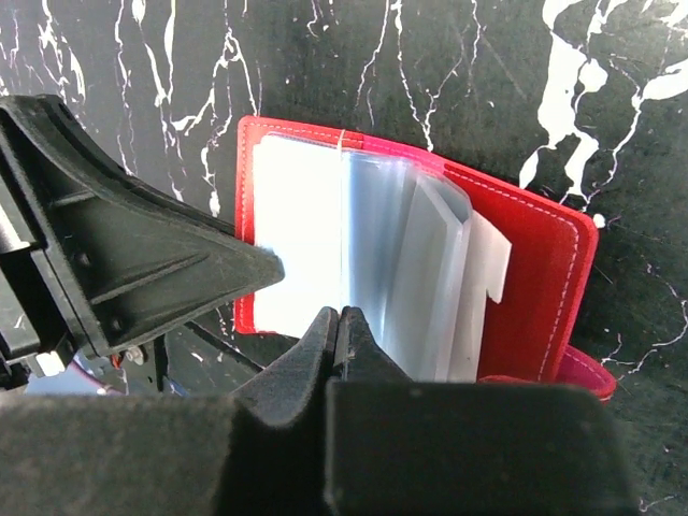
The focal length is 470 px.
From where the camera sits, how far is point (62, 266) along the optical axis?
17.2cm

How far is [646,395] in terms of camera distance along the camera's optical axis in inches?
5.88

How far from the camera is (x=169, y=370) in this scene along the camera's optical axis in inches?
14.35

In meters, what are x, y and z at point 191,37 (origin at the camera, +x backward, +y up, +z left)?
(-0.230, 0.107, 0.074)

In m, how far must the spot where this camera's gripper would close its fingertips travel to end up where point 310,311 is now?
0.071

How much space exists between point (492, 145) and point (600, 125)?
0.110 feet

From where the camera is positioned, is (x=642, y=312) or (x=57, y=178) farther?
(x=57, y=178)

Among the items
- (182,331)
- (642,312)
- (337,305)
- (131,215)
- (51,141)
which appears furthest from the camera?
(182,331)

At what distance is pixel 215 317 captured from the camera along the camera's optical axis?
293mm

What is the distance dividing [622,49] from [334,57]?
4.01 inches

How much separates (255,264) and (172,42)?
126mm

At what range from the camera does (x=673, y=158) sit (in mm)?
126

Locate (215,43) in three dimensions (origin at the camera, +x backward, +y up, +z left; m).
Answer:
(-0.221, 0.100, 0.060)

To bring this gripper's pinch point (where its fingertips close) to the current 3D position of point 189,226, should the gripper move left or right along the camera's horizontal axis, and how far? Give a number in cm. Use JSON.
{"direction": "left", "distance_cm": 6.2}

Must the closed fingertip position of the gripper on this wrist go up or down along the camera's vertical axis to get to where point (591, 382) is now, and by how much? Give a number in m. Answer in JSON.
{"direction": "down", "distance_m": 0.020}

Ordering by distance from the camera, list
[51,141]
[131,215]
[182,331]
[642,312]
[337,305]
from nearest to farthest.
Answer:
1. [642,312]
2. [51,141]
3. [131,215]
4. [337,305]
5. [182,331]

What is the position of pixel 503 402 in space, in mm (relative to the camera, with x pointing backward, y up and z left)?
(-32, -10, -11)

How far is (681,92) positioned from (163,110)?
0.239m

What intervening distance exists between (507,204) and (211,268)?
0.411ft

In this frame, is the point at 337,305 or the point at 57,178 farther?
the point at 337,305

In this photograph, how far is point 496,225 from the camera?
0.150 m

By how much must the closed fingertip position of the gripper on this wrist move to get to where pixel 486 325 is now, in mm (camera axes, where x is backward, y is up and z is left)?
(-12, -4, -51)

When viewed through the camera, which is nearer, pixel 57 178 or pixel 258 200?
pixel 57 178

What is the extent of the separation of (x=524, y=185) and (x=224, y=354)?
224 millimetres

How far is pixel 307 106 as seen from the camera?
200 mm

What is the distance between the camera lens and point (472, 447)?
0.030 meters

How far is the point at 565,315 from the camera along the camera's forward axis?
14.0cm
